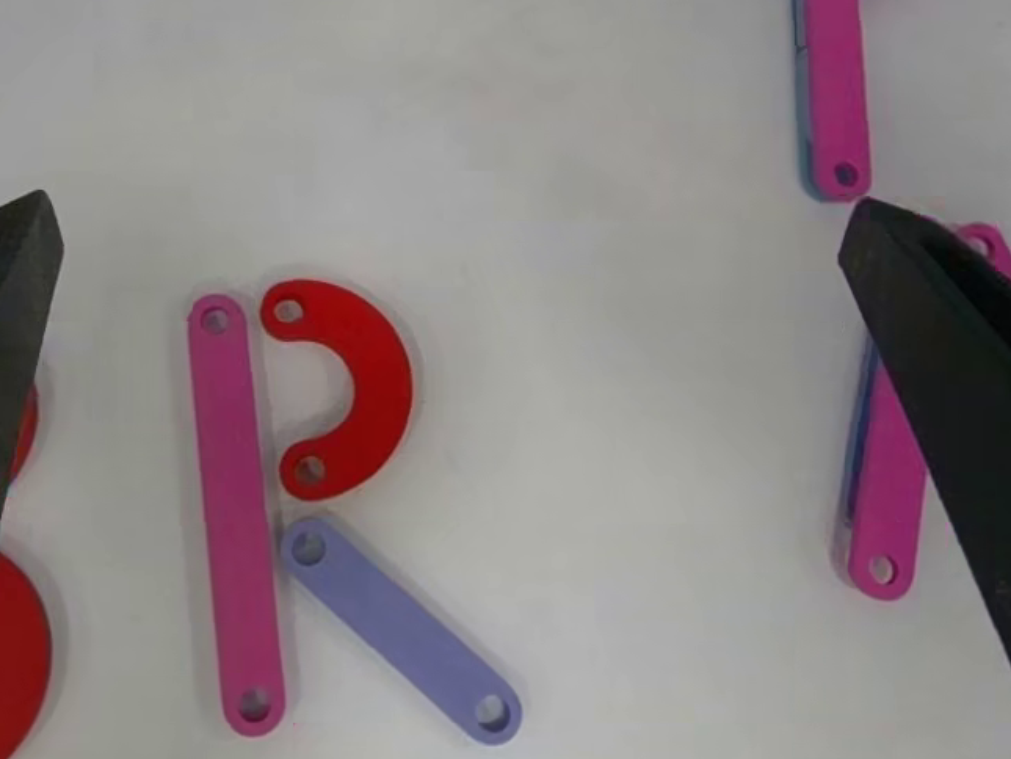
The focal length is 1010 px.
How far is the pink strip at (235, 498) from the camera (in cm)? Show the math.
True size: about 13.1 cm
Endpoints: (216, 293), (258, 736)
Size in pixels = sqrt((258 - 216)^2 + (736 - 293)^2) = 445 px
Depth = focal length * true size / size in pixels = 1010 * 13.1 / 445 = 29.7 cm
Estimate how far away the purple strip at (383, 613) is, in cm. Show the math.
True size: about 8.9 cm
Endpoints: (289, 527), (514, 733)
Size in pixels = sqrt((514 - 289)^2 + (733 - 527)^2) = 305 px
Depth = focal length * true size / size in pixels = 1010 * 8.9 / 305 = 29.5 cm
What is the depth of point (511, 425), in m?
0.323
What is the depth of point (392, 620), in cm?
29.7
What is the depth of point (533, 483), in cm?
31.8
